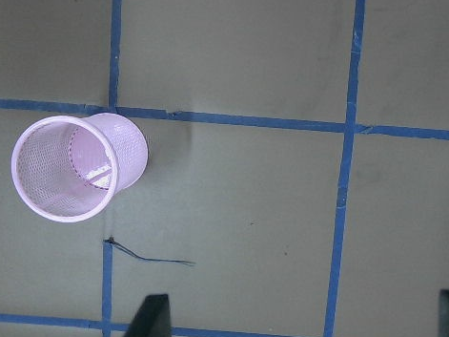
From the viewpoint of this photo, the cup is 18.0 in away.
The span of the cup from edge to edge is 4.7 in.
